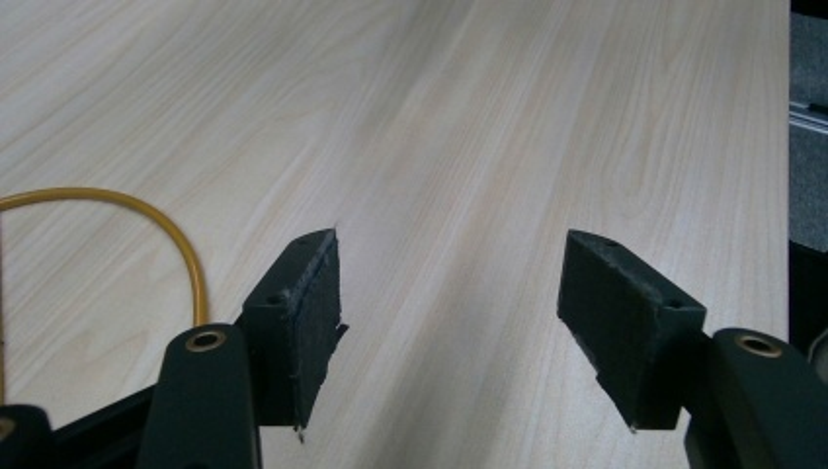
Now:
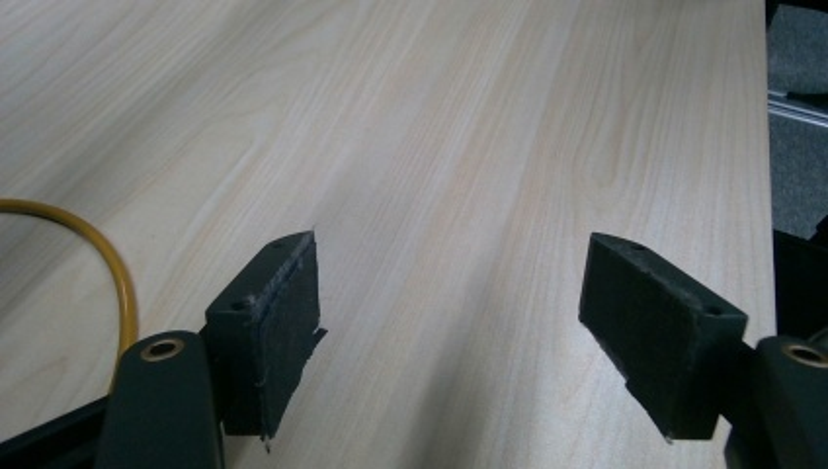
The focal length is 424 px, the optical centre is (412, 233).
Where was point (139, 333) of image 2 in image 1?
[209, 312]
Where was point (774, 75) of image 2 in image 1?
[797, 86]
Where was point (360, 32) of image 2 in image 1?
[403, 42]
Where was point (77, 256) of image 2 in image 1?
[152, 242]
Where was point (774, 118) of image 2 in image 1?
[796, 129]
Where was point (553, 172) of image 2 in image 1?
[583, 180]
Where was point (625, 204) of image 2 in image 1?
[650, 212]
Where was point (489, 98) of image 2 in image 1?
[524, 109]
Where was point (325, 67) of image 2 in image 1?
[371, 74]
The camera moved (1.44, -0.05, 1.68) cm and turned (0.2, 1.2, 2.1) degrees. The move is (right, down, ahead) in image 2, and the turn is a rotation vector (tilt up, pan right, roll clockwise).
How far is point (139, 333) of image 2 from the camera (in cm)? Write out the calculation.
Match in image 1: (209, 312)
Lens distortion: small
Corrected for the turn = (209, 312) rotated by (-0.2, -1.2, -2.1) degrees = (201, 322)
Disparity in x = 201 - 139 = 62 px
Pixels from centre = 201 - 412 = -211 px
Depth = (focal length × move right - pixels from centre × move ahead) / disparity = (424 × 1.44 - (-211) × 1.68) / 62 = (610.56 - (-354.48)) / 62 = 965.04 / 62 = 15.6 cm
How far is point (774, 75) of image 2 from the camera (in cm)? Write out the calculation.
Match in image 1: (797, 86)
Lens distortion: small
Corrected for the turn = (797, 86) rotated by (-0.2, -1.2, -2.1) degrees = (775, 77)
Disparity in y = 77 - 75 = 2 px, too small to triangulate
Depth by eye ≈ 120.4 cm
